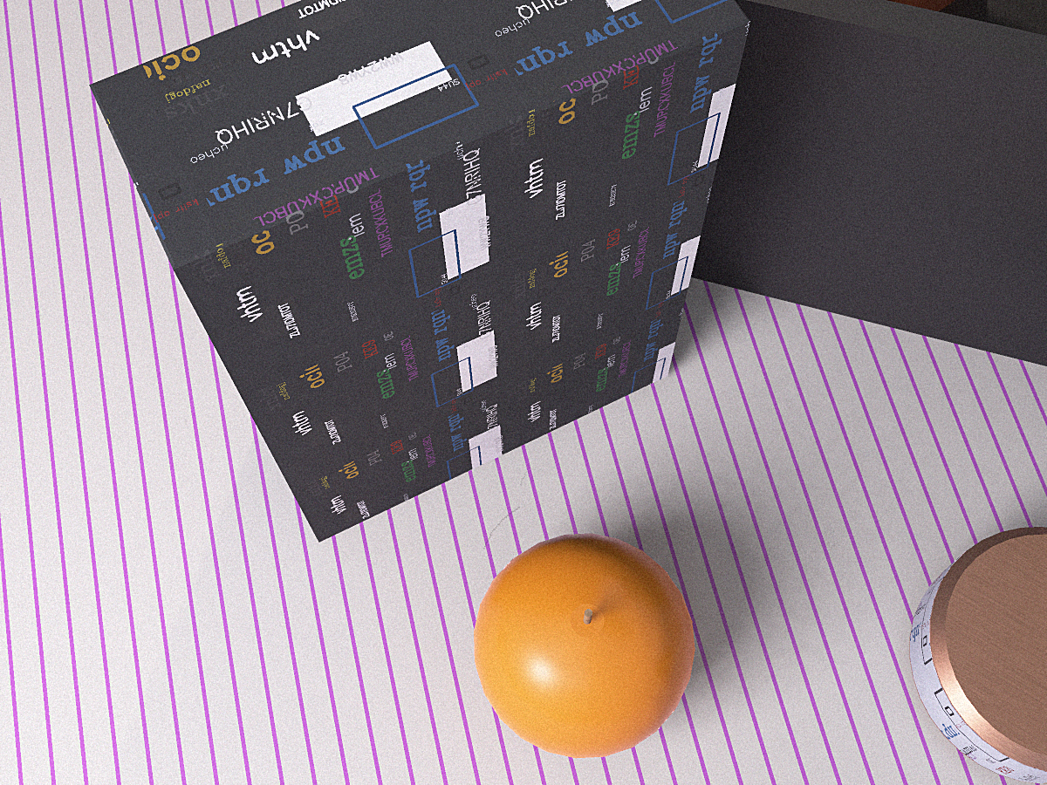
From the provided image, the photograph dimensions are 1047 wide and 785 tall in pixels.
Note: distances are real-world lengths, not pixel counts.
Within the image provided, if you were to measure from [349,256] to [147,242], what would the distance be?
9.82 inches

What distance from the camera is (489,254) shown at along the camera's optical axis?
14.14 inches

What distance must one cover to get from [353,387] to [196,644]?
146 millimetres

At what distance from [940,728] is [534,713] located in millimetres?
151

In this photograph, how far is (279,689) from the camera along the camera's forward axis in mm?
472

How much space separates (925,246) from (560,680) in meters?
0.204

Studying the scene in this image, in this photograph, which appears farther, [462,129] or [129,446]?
[129,446]

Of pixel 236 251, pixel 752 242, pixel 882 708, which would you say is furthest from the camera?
pixel 752 242

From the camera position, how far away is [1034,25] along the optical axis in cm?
58.2

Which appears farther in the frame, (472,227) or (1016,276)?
(1016,276)

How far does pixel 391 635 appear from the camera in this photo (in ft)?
1.572

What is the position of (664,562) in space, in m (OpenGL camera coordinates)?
(0.053, -0.064, -0.489)

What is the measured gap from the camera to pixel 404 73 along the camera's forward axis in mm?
313

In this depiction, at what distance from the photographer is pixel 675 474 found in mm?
503

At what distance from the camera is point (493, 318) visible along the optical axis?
39.6 cm

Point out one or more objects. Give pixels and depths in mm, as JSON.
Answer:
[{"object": "box", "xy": [431, 219], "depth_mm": 328}]

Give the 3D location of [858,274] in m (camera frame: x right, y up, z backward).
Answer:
(0.128, 0.045, -0.498)

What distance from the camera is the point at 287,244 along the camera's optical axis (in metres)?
0.307
